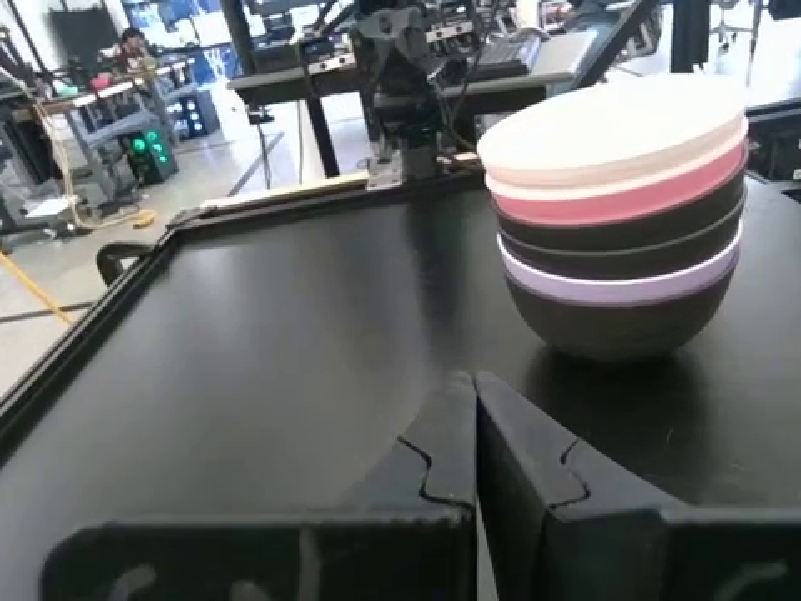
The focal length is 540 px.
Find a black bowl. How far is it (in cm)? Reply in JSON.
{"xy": [609, 334], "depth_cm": 31.9}
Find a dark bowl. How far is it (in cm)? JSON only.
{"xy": [636, 264], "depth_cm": 29.0}
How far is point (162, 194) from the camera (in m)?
3.994
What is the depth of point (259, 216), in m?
0.765
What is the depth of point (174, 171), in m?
4.541
